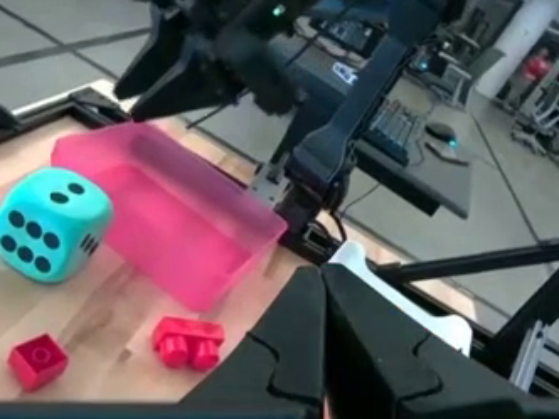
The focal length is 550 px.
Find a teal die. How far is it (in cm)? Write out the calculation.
Position in the image: (54, 217)
Endpoints: (22, 271), (80, 175)
Apparent size = sqrt((80 - 22)^2 + (271 - 175)^2) = 112 px
True size ≈ 10.6 cm
Distance from the camera = focal length * true size / apparent size = 550 * 10.6 / 112 = 52.1 cm
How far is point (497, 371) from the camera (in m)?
0.785
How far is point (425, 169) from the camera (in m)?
1.259
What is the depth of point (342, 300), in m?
0.087
